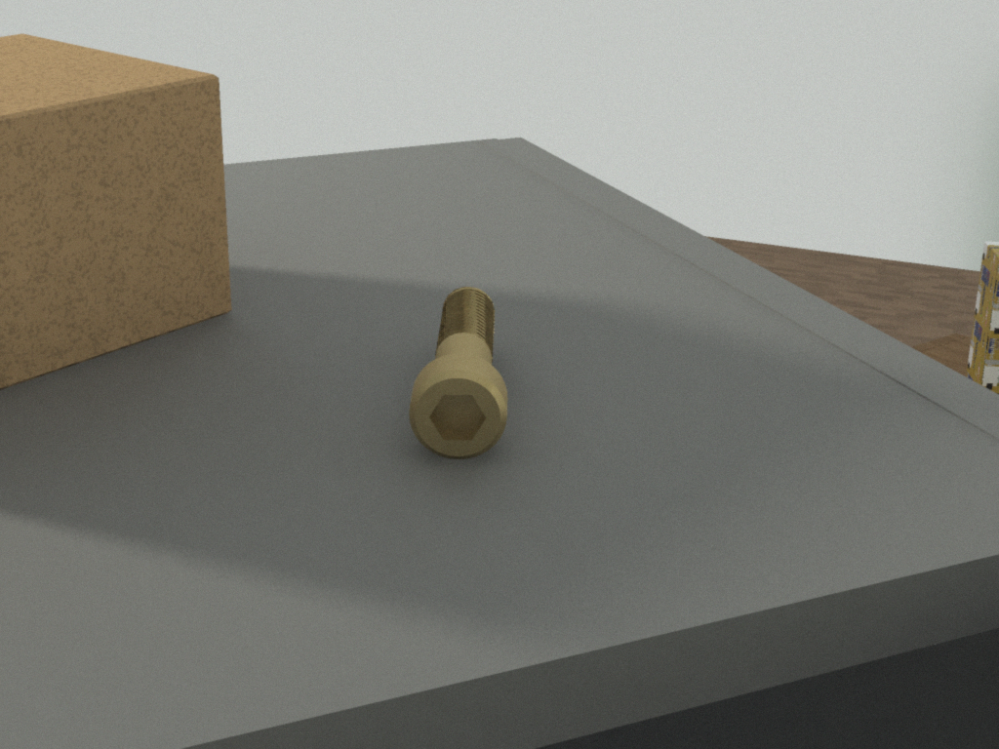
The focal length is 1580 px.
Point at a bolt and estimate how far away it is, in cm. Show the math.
Position in the image: (460, 382)
Edge pixels: (419, 373), (499, 373)
Apparent size = 499 - 419 = 80 px
True size ≈ 1.5 cm
Depth = focal length · true size / apparent size = 1580 · 1.5 / 80 = 29.6 cm
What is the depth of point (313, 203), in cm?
46.2
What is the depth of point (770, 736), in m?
0.413
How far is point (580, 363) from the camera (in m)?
0.349
